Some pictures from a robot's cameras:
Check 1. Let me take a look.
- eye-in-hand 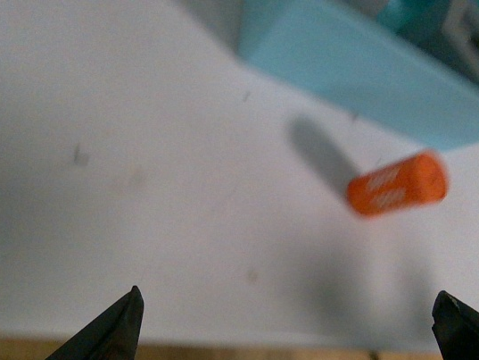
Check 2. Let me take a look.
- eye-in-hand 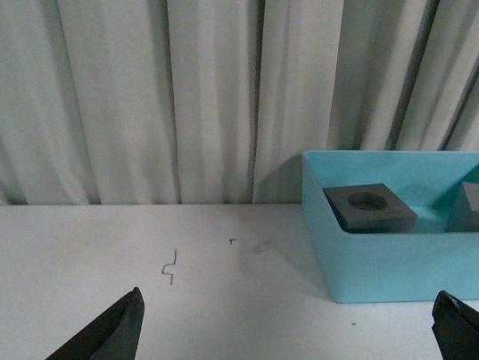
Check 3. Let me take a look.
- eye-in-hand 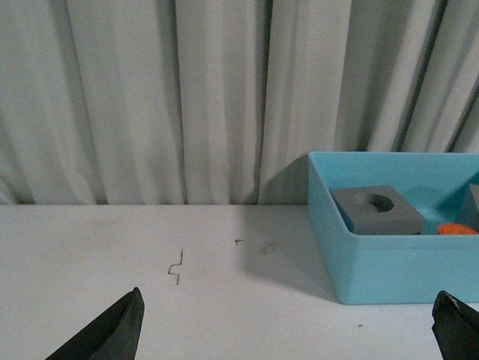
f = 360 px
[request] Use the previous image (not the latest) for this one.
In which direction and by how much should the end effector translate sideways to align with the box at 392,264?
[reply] 5.8 inches right
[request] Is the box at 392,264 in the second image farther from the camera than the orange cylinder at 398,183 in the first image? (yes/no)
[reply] yes
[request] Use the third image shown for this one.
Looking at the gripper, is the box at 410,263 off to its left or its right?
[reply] right
